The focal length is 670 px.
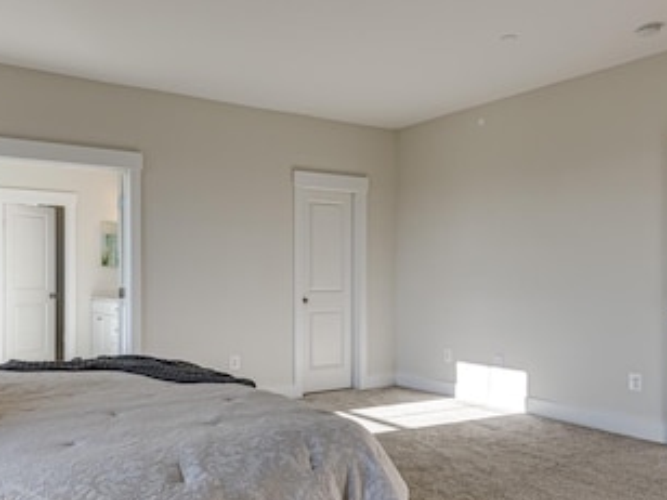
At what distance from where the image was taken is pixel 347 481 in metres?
2.03

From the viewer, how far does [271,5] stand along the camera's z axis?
3.63 metres

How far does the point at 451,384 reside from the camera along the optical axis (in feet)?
20.1

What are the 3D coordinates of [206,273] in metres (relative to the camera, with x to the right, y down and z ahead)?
(-1.04, 0.20, 5.37)

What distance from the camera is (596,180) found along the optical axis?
16.6ft

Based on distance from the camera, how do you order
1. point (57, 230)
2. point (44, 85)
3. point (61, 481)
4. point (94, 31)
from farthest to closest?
point (57, 230) > point (44, 85) > point (94, 31) > point (61, 481)

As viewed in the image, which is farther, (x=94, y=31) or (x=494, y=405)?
(x=494, y=405)

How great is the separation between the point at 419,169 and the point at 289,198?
138cm

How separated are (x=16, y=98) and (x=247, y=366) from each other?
275 cm

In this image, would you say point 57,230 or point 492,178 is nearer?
point 492,178

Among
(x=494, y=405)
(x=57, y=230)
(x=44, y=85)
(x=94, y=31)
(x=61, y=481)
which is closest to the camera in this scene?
(x=61, y=481)

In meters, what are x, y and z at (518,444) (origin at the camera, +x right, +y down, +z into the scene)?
(1.20, 1.28, 4.43)

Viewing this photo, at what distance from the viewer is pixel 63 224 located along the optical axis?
6.84 m

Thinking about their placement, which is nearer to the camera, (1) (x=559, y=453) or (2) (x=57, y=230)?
(1) (x=559, y=453)

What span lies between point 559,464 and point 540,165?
242 cm

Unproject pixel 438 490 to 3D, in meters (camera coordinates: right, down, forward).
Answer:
(0.53, 1.25, 3.46)

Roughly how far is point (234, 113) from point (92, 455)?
14.1 feet

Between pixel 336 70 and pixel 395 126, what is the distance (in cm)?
196

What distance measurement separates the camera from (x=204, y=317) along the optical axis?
5.33 meters

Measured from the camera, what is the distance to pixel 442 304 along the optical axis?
6.23 metres

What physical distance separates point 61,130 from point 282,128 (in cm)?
198

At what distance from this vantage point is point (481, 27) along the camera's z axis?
4077 mm

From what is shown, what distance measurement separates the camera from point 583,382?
5.06m
